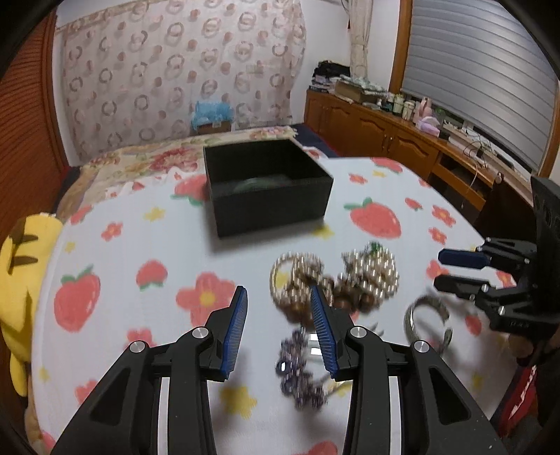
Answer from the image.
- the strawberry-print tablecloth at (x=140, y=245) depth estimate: 208 mm
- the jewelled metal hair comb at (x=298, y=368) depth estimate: 129 mm
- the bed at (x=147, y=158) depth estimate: 989 mm
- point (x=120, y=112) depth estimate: 1266 mm
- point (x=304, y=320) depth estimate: 161 mm
